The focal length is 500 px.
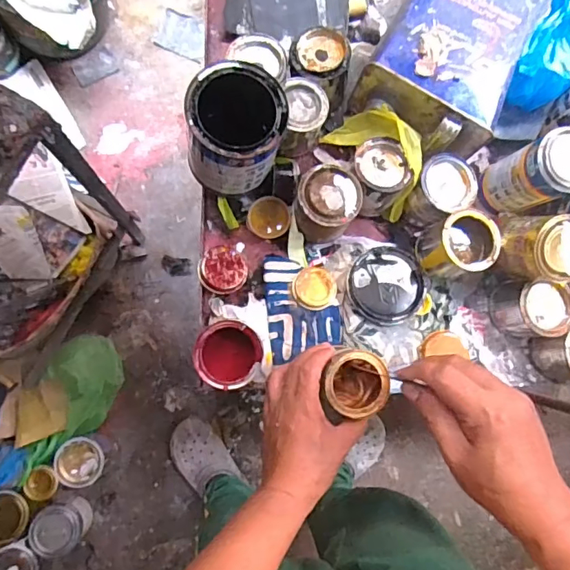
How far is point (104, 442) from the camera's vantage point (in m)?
1.214

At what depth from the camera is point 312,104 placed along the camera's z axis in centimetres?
59.0

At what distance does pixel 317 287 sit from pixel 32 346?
711 mm

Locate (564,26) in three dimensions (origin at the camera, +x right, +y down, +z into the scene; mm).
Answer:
(320, -296, 572)

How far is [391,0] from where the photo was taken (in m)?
0.696

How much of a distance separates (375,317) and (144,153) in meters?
0.926

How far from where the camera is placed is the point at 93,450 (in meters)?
1.102

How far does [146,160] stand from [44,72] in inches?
13.85

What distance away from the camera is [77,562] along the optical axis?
116.7cm

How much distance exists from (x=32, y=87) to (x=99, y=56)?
189mm

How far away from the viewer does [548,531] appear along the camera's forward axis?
0.339 meters

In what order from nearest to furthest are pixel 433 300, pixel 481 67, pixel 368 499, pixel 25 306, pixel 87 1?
pixel 481 67
pixel 433 300
pixel 368 499
pixel 25 306
pixel 87 1

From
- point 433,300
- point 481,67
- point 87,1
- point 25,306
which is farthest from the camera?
point 87,1

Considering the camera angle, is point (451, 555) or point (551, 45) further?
point (451, 555)

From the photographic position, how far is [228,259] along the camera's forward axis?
608 millimetres

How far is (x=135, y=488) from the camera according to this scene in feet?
3.988

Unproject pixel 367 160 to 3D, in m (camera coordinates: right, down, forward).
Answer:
(0.100, -0.150, 0.601)

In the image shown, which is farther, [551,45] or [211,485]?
[211,485]

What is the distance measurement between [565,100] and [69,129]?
3.716 feet

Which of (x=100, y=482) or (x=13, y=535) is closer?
(x=13, y=535)

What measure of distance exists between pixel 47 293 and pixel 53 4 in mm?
652

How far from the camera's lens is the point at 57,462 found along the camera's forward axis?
3.574 ft

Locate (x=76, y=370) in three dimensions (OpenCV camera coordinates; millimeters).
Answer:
(-439, 181, 1055)
